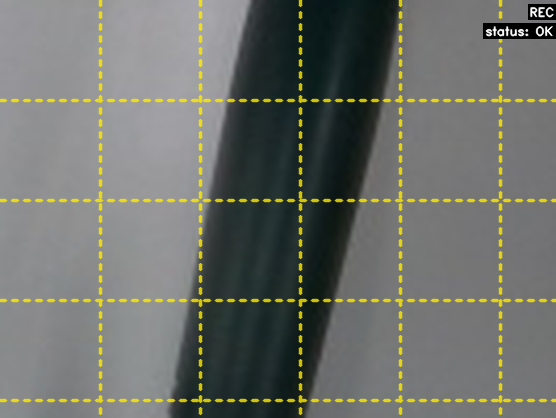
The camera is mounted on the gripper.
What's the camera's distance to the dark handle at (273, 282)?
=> The dark handle at (273, 282) sits about 9.6 cm away.
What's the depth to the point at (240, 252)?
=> 9.7 cm from the camera.
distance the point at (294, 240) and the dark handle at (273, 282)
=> ~0.5 cm
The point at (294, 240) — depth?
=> Maybe 9.7 cm.
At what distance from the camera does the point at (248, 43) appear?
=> Roughly 10.3 cm.
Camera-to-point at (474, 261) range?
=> The depth is 17.3 cm.
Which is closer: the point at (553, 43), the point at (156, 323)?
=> I'd say the point at (156, 323).
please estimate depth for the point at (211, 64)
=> The depth is 17.3 cm.
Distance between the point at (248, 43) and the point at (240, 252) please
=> Looks like 2.4 cm.
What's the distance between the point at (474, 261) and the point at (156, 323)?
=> 6.0 cm or so.
